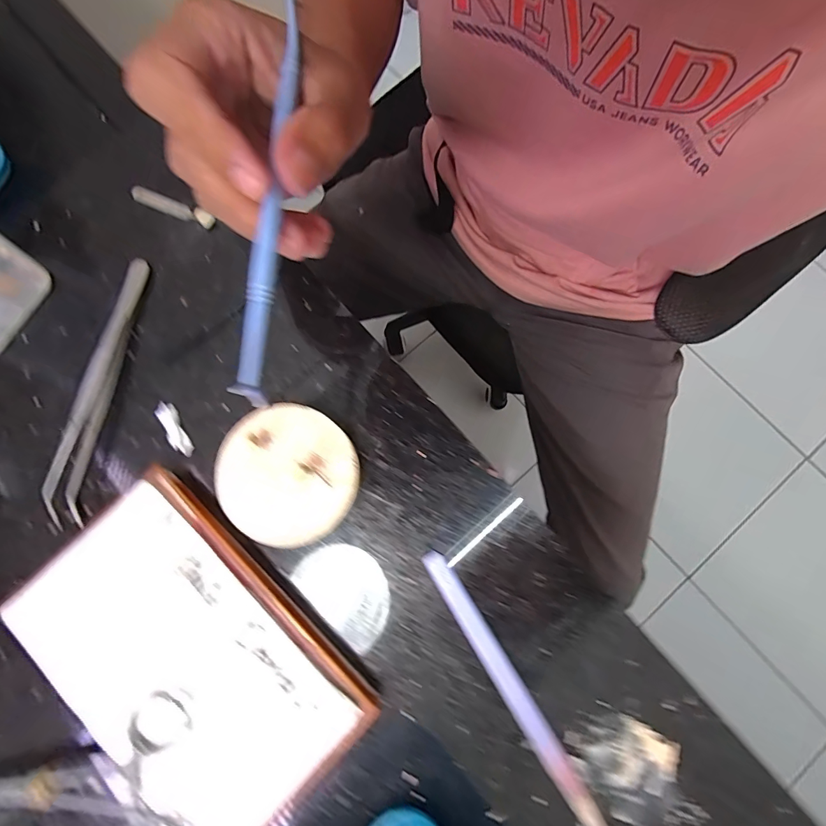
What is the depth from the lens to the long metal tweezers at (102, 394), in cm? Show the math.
Opposite edges: (131, 262), (59, 531)
Actual span across the line of sight ≈ 15.0 cm
Span in the image = √((131 − 59)² + (531 − 262)²) = 278 px
Focal length ≈ 410 px
Depth = focal length × actual span ÷ span in the image = 410 × 15.0 ÷ 278 = 22.1 cm
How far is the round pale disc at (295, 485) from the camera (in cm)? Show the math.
Opposite edges: (214, 475), (360, 475)
Actual span across the line of sight ≈ 7.5 cm
Span in the image = 360 − 214 = 146 px
Depth = focal length × actual span ÷ span in the image = 410 × 7.5 ÷ 146 = 21.1 cm
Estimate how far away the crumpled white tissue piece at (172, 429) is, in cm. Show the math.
Opposite edges: (161, 402), (188, 457)
Actual span across the line of sight ≈ 3.3 cm
Span in the image = √((188 − 161)² + (457 − 402)²) = 61 px
Depth = focal length × actual span ÷ span in the image = 410 × 3.3 ÷ 61 = 22.2 cm
